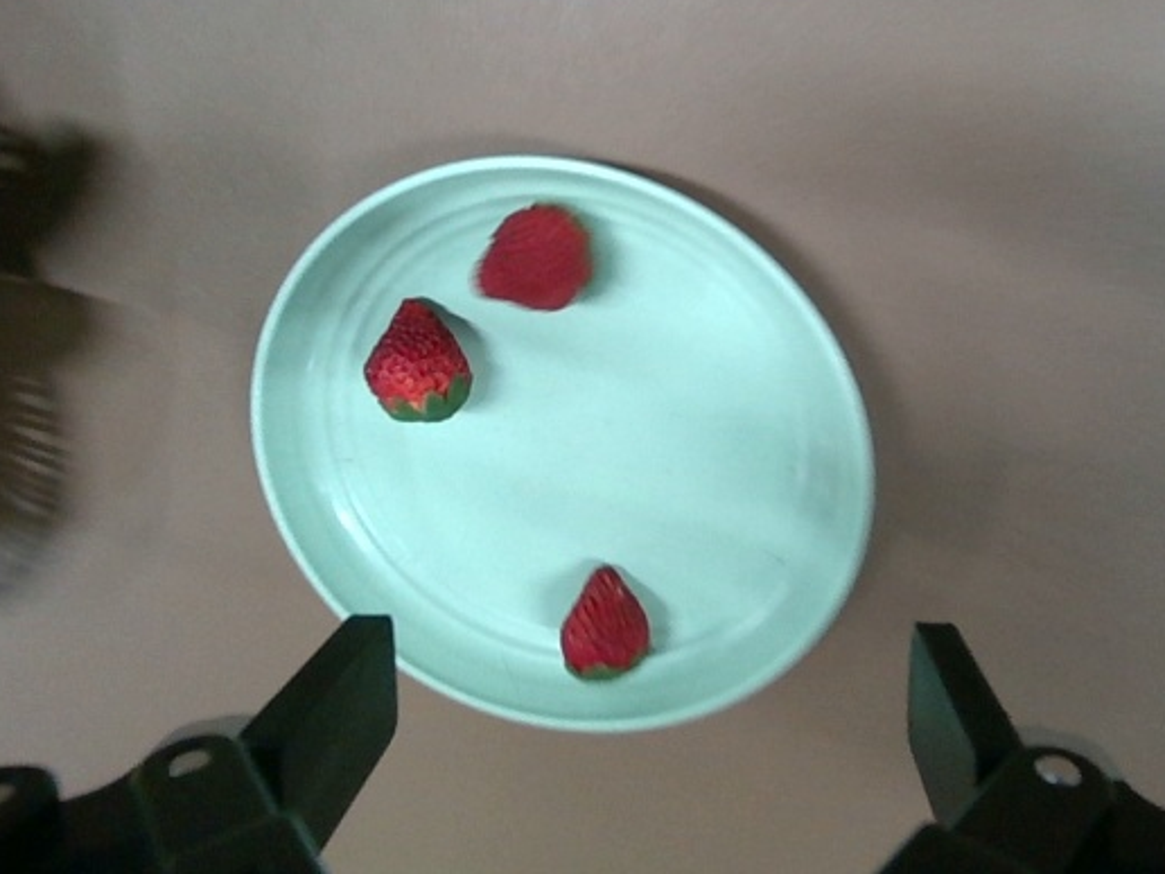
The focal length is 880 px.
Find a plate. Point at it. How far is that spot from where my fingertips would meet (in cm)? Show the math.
Where the fingertips would meet: pixel (654, 672), depth ≈ 16.4 cm
Plate: pixel (748, 536), depth ≈ 29.7 cm
Ahead = object depth - fingertip depth = 29.7 - 16.4 = 13.3 cm
Right of the fingertips ≈ 2.4 cm
Down from the fingertips ≈ 0.4 cm
Distance = sqrt(ahead^2 + right^2 + down^2) = sqrt(13.3^2 + 2.4^2 + 0.4^2) = 13.5 cm
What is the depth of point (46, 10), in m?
0.273
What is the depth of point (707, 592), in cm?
30.6
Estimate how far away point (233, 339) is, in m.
0.305
